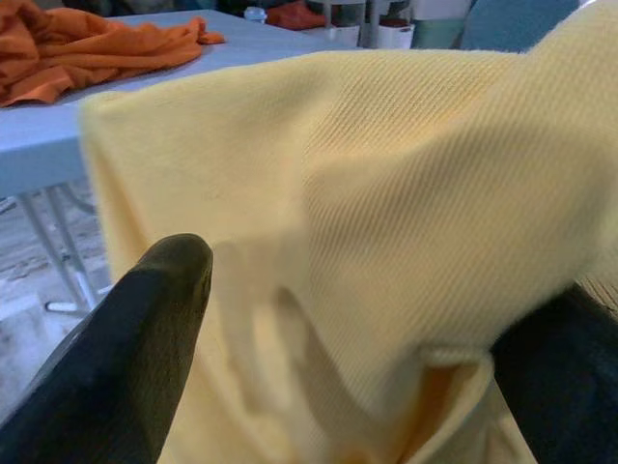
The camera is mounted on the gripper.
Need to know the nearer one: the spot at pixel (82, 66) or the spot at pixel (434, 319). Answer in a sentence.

It looks like the spot at pixel (434, 319) is nearer.

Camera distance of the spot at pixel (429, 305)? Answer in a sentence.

Its depth is about 6.5 centimetres.

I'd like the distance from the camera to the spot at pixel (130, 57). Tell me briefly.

Somewhere near 50.9 centimetres.

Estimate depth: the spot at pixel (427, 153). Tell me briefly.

Roughly 6.6 centimetres.

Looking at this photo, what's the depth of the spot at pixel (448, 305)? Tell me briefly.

Depth: 6.4 centimetres.

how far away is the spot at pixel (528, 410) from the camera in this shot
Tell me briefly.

Looks like 6.9 centimetres.

